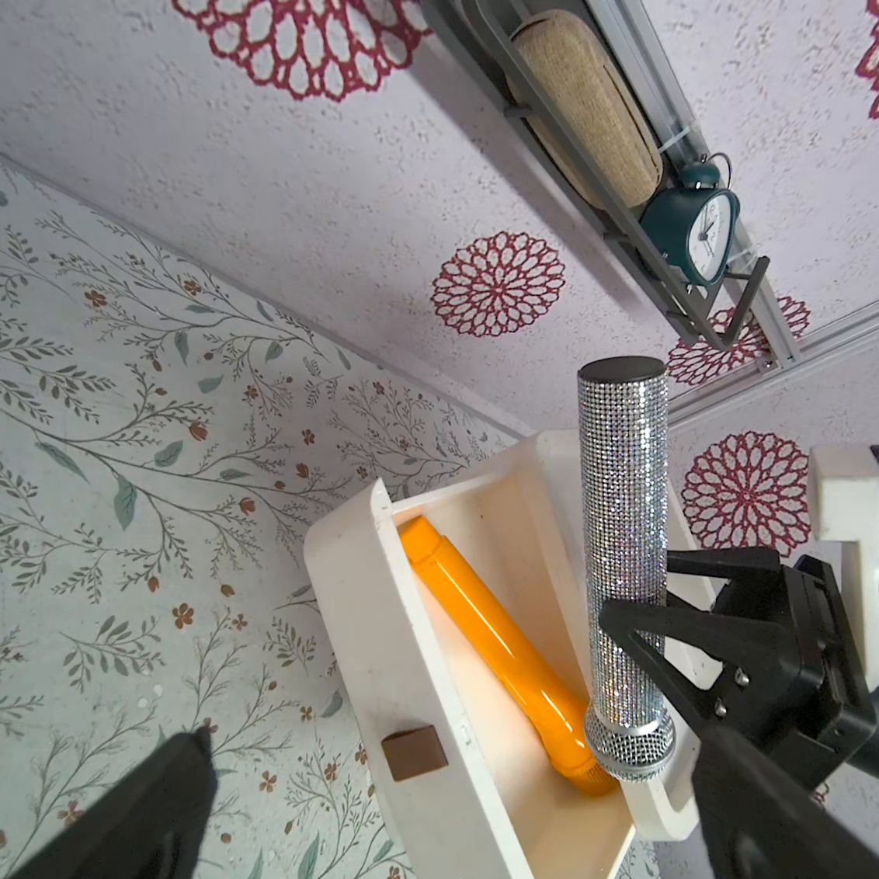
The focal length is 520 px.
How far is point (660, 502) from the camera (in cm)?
24.3
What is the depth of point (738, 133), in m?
0.497
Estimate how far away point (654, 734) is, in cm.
27.2
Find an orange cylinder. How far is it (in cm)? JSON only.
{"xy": [541, 693], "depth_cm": 37.3}
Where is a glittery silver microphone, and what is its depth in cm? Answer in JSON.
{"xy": [620, 386], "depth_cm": 22.8}
